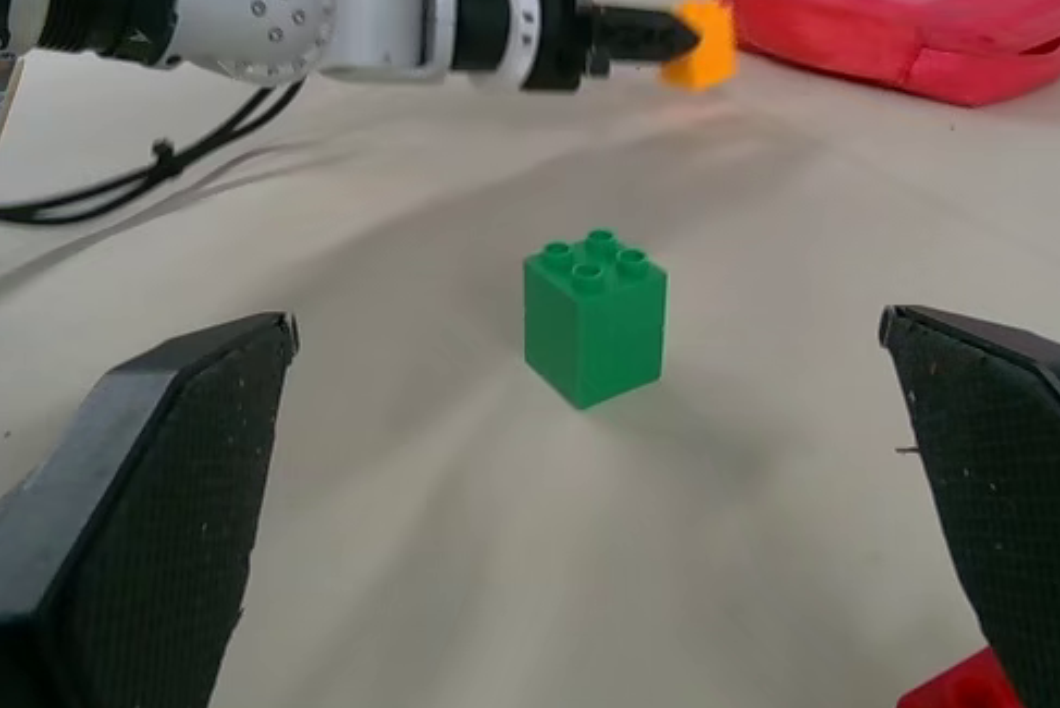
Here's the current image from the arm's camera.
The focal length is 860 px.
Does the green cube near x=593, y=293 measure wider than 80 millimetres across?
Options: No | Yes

No

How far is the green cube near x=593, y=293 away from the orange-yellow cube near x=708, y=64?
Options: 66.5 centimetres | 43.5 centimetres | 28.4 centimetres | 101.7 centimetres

28.4 centimetres

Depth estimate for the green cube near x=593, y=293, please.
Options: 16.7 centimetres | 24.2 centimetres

24.2 centimetres

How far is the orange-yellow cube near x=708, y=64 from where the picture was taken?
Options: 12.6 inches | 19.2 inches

19.2 inches

